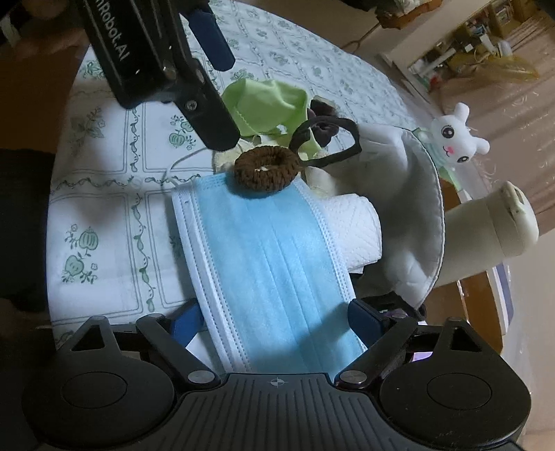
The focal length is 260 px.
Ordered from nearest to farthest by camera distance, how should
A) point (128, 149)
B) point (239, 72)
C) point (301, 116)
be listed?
1. point (128, 149)
2. point (301, 116)
3. point (239, 72)

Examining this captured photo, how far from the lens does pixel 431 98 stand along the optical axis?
163.5 centimetres

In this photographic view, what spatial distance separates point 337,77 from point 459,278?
0.397m

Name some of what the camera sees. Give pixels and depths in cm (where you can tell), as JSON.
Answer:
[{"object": "beige flask", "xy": [486, 232], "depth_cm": 16.1}, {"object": "blue face mask", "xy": [271, 260]}, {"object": "white plush bunny", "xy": [454, 135], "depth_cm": 40.2}, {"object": "brown hair tie", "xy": [267, 168]}, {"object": "rolled white towel", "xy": [350, 229], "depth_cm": 14.8}, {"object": "green cloth", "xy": [267, 101], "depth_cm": 17.1}]

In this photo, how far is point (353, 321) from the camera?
121 millimetres

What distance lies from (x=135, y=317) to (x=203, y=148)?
0.125m

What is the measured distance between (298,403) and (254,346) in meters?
0.065

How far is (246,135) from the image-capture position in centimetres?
19.0

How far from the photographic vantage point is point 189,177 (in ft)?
0.536

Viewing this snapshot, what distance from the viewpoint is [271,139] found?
20.0cm

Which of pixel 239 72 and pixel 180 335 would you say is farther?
pixel 239 72

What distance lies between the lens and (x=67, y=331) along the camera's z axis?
91 millimetres

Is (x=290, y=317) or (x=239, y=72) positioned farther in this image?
(x=239, y=72)

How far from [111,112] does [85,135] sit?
0.029 m

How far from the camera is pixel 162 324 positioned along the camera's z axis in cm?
9.2

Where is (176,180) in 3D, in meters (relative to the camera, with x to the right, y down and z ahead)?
(-0.066, -0.039, 0.157)

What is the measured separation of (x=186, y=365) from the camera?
0.065m

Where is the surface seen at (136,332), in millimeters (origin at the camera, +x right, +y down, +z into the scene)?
(-52, 34, 81)
